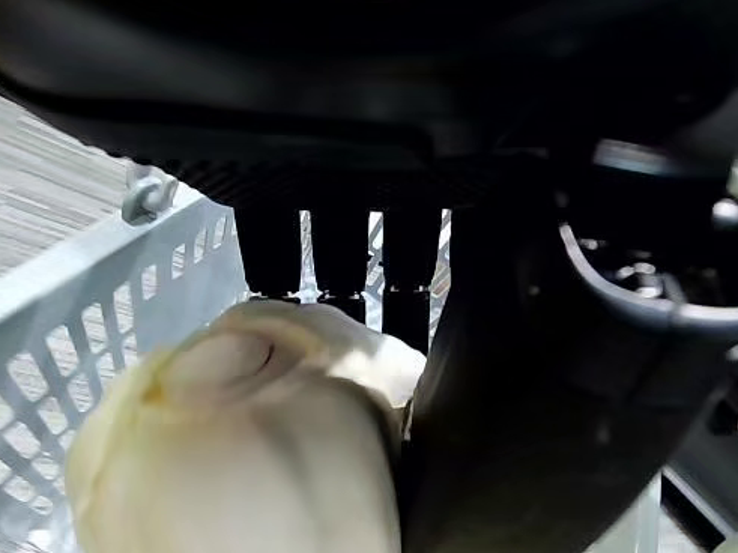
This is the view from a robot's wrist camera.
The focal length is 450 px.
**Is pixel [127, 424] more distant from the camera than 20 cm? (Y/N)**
N

